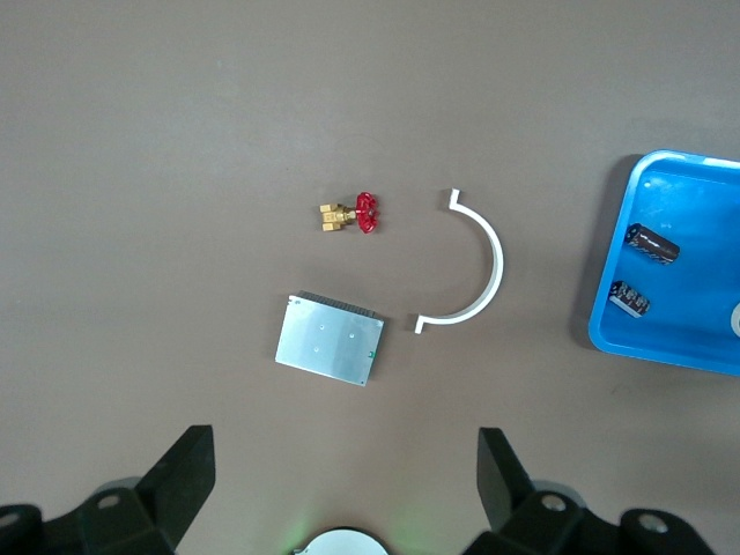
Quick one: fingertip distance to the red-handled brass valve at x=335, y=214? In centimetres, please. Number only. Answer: 44.6
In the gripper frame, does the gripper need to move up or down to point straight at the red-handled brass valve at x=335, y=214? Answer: up
